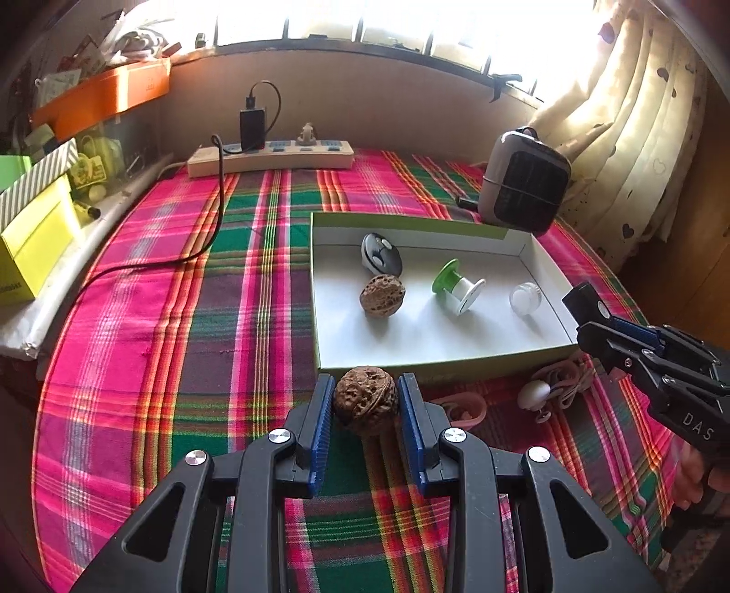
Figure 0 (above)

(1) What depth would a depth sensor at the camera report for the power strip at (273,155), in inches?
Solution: 13.5 inches
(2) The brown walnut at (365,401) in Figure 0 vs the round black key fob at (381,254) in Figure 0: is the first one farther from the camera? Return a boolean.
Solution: False
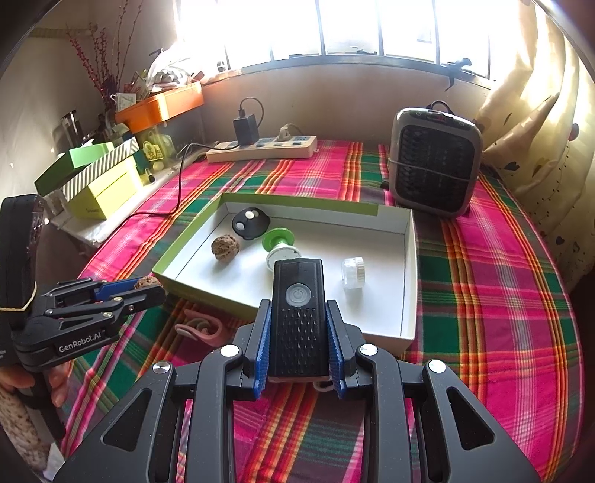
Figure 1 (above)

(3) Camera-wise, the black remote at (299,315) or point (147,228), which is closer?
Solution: The black remote at (299,315)
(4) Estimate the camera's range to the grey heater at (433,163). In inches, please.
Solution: 8.6 inches
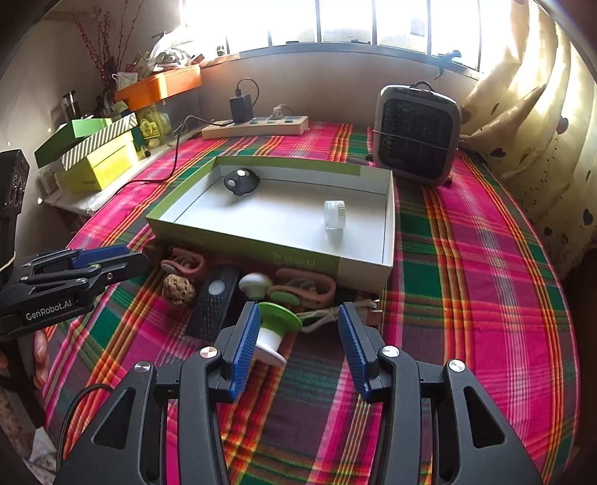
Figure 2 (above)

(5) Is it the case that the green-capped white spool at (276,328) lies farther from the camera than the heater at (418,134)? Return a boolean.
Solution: False
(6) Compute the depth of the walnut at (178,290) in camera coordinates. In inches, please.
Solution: 6.1 inches
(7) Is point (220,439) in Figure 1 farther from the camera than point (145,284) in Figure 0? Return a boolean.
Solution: False
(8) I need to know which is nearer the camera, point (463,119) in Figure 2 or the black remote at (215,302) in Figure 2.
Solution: The black remote at (215,302) in Figure 2
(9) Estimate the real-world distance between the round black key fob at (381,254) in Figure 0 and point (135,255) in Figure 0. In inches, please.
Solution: 9.5 inches
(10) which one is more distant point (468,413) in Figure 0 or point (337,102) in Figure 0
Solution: Point (337,102) in Figure 0
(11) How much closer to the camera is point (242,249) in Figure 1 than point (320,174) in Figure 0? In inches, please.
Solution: 4.0 inches
